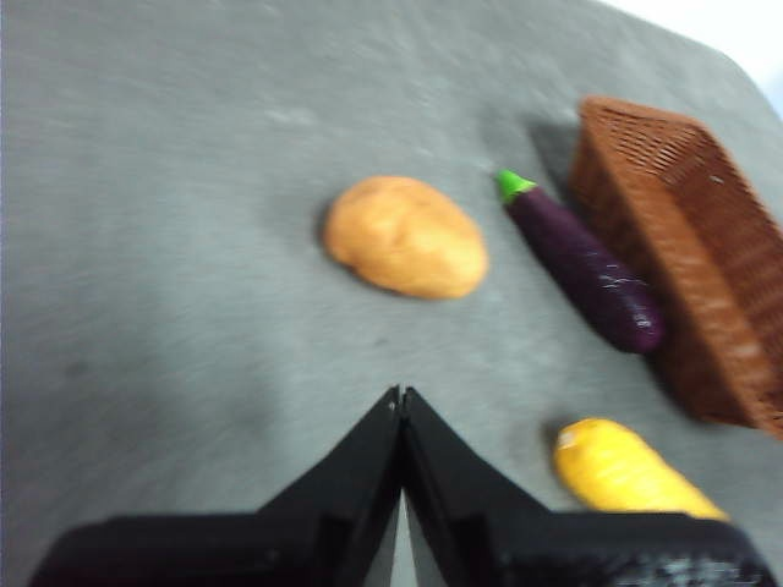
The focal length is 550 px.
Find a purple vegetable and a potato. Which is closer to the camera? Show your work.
Purple vegetable: at (589, 267), depth ≈ 38.0 cm
Potato: at (408, 236), depth ≈ 28.7 cm
Comparison: 28.7 < 38.0
Answer: potato
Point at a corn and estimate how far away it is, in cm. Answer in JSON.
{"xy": [623, 467], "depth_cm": 29.6}
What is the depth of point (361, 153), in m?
0.385
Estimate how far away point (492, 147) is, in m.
0.465
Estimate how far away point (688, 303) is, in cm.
35.2
